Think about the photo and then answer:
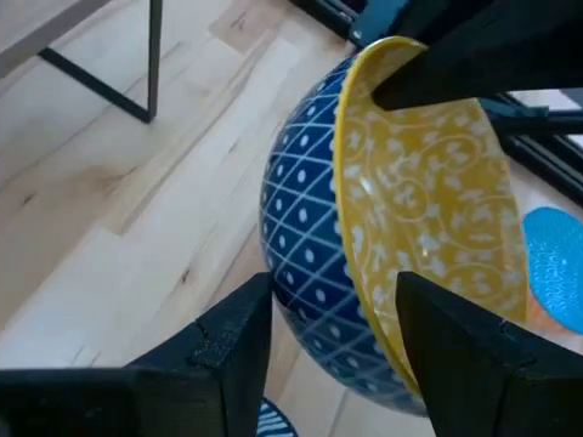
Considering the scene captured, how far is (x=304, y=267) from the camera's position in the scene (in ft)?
0.330

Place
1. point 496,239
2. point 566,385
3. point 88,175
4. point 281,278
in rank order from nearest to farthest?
point 566,385 → point 281,278 → point 496,239 → point 88,175

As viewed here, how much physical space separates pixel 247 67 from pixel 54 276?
0.251 metres

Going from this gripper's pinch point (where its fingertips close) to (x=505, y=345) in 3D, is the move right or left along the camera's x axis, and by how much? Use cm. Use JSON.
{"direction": "right", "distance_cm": 2.3}

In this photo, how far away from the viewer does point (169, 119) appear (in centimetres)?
33.5

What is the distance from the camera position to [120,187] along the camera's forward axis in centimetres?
29.9

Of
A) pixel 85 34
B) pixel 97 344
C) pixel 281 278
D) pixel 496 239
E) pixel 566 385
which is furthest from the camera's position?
pixel 85 34

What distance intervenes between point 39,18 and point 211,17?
269mm

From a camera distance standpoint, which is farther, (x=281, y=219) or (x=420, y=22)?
(x=420, y=22)

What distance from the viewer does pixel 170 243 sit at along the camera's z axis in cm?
29.4

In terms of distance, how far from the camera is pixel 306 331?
107 millimetres

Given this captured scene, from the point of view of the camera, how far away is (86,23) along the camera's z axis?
347 mm

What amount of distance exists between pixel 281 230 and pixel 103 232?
0.715ft

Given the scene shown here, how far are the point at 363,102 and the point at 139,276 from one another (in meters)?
0.202

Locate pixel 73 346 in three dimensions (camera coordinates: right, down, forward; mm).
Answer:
(-138, 81, 248)

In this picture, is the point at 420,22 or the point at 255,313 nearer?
the point at 255,313

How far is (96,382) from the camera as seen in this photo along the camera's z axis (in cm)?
3.5

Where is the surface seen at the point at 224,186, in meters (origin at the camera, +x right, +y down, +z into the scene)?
(-0.056, -0.027, 0.327)

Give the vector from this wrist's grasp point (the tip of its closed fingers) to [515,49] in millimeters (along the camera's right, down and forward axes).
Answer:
(56, -72, 9)

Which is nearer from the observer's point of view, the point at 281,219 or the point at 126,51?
the point at 281,219

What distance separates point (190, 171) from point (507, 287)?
246mm

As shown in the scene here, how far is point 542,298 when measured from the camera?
1.079 feet

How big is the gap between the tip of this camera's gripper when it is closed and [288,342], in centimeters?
19.8

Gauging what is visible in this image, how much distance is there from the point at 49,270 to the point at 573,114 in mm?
510

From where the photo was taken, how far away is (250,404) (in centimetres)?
7.9

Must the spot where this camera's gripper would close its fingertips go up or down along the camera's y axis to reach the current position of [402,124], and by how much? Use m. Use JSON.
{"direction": "up", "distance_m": 0.061}

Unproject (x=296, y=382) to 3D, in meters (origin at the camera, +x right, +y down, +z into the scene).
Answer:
(0.004, 0.119, 0.283)
